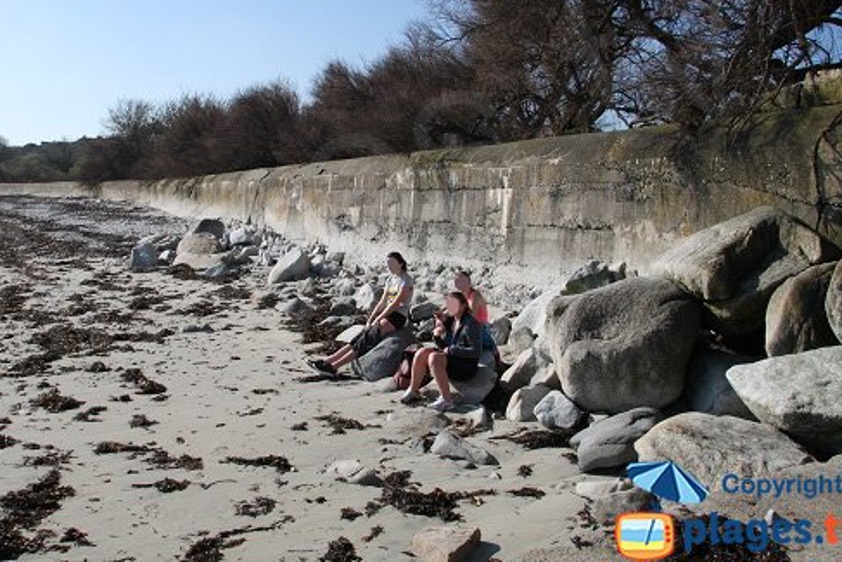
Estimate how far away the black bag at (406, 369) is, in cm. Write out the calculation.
Endpoints: (417, 344), (398, 389)
Real size ≈ 34.6 cm
Size in pixels = √((417 − 398)² + (389 − 344)²) = 49 px
Focal length ≈ 820 px
Distance from the camera = focal length × real size / size in pixels = 820 × 34.6 / 49 = 579.0 cm
